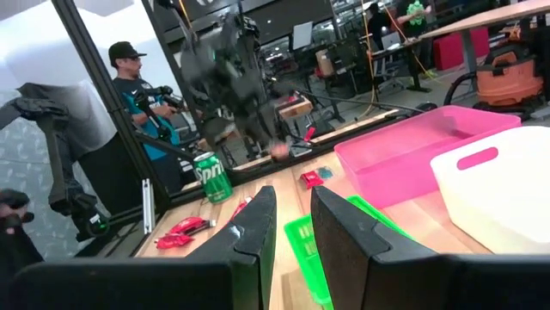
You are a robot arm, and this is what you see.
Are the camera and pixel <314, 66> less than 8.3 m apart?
Yes.
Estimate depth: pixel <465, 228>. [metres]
0.32
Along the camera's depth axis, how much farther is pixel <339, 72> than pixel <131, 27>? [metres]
1.77
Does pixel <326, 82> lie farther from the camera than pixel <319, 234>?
Yes.
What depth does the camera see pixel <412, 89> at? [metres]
4.04
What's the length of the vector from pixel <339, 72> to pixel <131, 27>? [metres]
2.78
